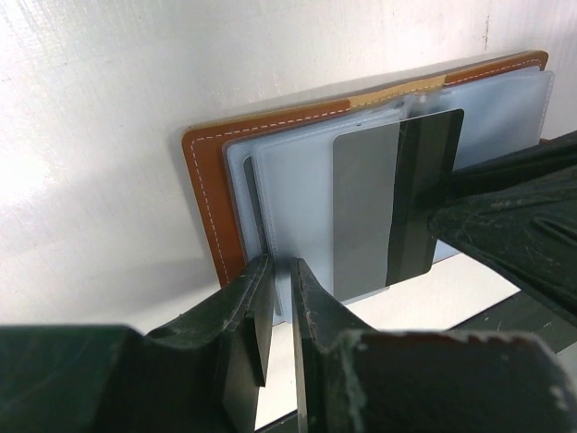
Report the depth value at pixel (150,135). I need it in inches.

4.4 in

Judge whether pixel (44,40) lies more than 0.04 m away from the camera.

yes

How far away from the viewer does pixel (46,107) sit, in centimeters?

9.9 cm

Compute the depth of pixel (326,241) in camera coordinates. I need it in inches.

5.9 in

